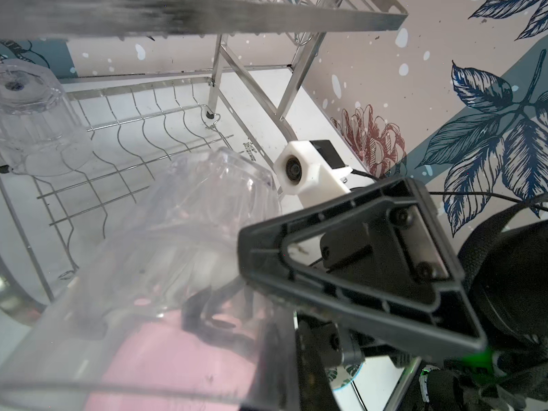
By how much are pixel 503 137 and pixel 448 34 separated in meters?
0.22

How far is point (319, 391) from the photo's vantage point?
0.06 metres

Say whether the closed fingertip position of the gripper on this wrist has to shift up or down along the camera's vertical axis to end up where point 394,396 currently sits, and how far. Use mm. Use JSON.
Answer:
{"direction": "down", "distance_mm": 243}

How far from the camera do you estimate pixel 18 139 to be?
266 mm

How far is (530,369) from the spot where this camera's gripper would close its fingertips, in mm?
181

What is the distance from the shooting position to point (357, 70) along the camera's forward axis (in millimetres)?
611

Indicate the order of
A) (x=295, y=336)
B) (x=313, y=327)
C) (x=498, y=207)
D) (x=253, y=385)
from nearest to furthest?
(x=253, y=385) → (x=295, y=336) → (x=313, y=327) → (x=498, y=207)

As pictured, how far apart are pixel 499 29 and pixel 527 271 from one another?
497 millimetres

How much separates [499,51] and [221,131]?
54.2 cm

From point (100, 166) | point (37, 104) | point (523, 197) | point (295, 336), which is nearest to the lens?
point (295, 336)

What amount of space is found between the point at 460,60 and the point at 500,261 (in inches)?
19.51

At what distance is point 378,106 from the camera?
23.62 inches

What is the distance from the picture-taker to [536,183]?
41.8 cm

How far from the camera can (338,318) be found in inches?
2.83

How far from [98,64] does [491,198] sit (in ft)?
2.77

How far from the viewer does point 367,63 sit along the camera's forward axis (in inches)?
22.92

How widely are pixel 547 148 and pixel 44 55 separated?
2.922 ft

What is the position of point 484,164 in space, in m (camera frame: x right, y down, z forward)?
(0.451, -0.083, 0.469)

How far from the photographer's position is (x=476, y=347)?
69 mm

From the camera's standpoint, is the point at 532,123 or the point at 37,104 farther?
the point at 532,123

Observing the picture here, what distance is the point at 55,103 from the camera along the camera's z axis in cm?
24.9

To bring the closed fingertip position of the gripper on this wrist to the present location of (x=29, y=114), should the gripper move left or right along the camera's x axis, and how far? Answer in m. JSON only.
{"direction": "left", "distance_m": 0.254}

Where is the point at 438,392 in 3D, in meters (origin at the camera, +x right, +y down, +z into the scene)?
(0.264, 0.280, 0.362)

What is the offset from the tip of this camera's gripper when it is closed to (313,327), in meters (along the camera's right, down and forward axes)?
(0.021, 0.024, 0.053)

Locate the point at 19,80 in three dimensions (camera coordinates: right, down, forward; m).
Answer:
(-0.255, -0.117, 0.244)

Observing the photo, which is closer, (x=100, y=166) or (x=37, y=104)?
(x=37, y=104)

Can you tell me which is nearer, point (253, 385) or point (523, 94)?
point (253, 385)
